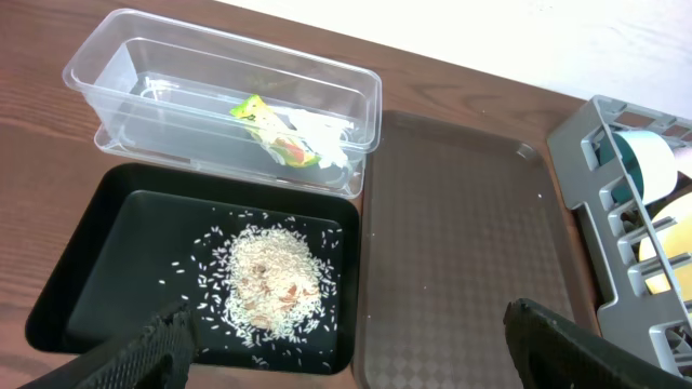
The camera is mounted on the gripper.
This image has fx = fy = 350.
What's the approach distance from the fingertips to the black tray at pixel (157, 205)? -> Roughly 27.5 centimetres.
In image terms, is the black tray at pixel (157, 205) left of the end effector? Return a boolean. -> True
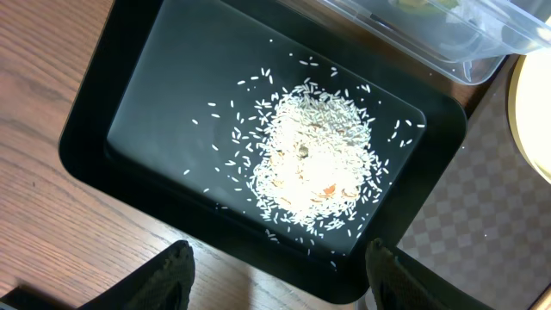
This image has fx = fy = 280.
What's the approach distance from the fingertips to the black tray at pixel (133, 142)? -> Roughly 15.9 centimetres.
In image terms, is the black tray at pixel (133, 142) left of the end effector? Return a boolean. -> True
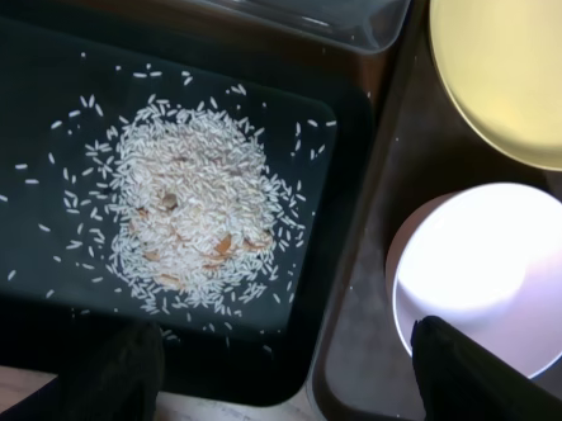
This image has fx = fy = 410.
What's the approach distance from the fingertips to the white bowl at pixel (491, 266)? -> Roughly 15.4 centimetres.
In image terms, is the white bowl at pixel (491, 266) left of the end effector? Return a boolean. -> False
